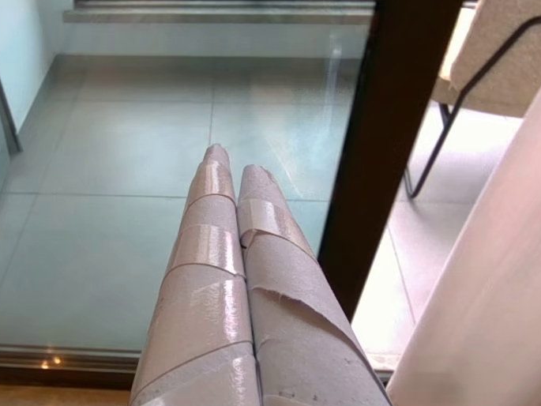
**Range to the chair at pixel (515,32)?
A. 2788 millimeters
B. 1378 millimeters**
B.

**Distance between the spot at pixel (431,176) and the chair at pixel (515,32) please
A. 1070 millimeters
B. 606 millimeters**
B.

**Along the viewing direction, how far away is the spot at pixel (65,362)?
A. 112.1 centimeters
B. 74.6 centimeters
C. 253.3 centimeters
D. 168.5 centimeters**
A.

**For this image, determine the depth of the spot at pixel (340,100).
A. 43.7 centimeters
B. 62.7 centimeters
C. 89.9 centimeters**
B.

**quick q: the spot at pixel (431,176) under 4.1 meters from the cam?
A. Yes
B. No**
A.

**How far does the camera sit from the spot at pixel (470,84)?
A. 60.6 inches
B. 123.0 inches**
A.

